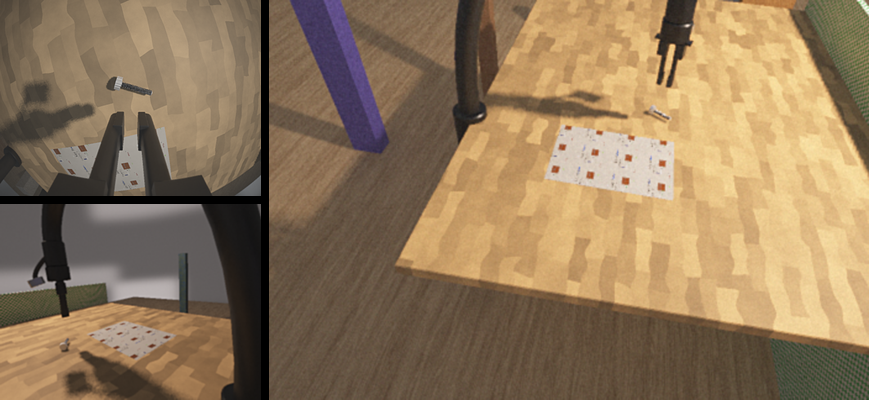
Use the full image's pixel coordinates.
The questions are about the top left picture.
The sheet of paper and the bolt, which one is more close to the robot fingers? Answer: The bolt
